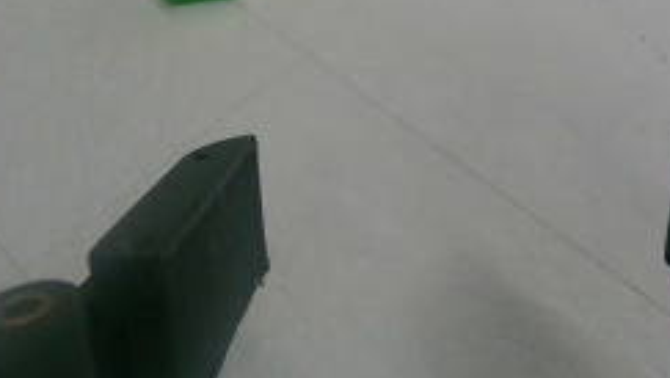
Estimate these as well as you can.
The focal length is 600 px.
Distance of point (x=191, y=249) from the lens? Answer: 7.6 cm
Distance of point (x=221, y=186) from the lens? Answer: 8.5 cm
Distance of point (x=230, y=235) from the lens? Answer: 8.9 cm
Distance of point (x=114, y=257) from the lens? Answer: 7.0 cm
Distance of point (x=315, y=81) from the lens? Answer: 17.7 cm
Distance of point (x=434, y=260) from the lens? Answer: 14.7 cm
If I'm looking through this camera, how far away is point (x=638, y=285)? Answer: 13.9 cm
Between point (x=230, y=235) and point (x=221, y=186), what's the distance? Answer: 0.8 cm
